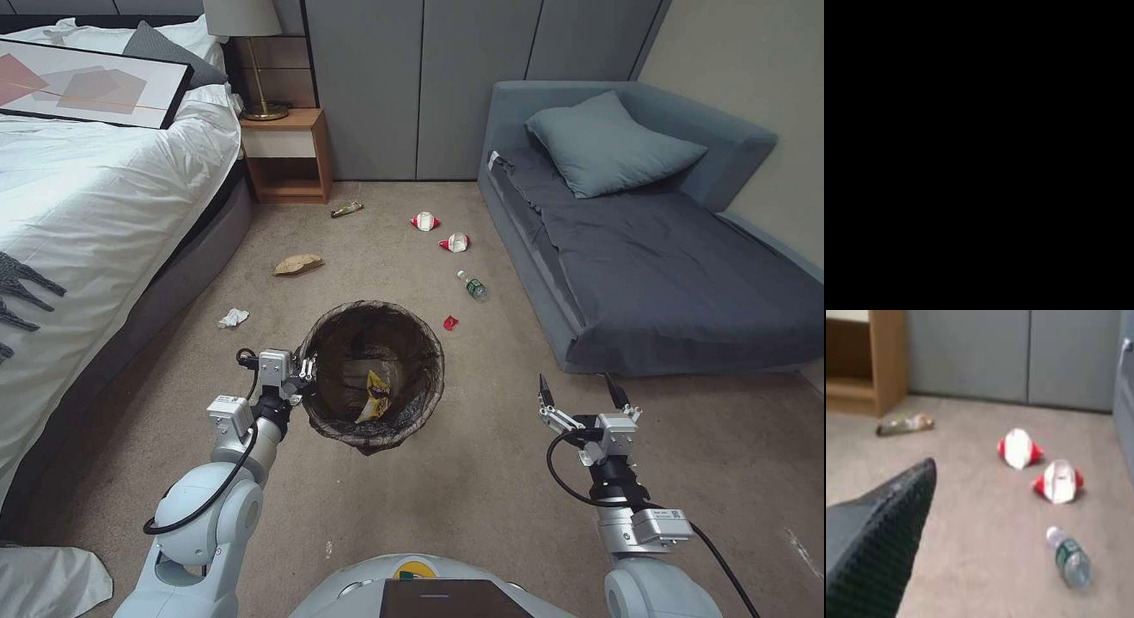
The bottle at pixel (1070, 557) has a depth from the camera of 31 inches.
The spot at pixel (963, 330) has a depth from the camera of 71 inches.
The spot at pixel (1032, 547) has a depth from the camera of 37 inches.
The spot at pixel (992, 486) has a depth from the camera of 47 inches.
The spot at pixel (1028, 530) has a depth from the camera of 39 inches.
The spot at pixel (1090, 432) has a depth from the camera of 62 inches.
